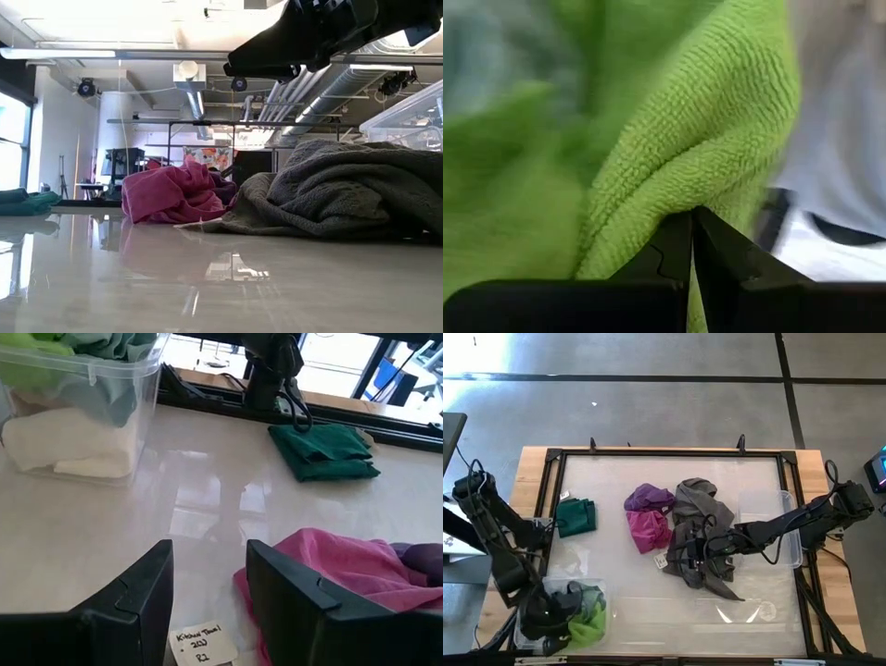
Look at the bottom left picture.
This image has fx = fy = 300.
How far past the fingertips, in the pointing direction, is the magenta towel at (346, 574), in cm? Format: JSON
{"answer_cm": 10.0}
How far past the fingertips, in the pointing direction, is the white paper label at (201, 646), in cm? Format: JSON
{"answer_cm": 8.1}
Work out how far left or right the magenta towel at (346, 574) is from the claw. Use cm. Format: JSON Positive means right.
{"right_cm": 11.5}
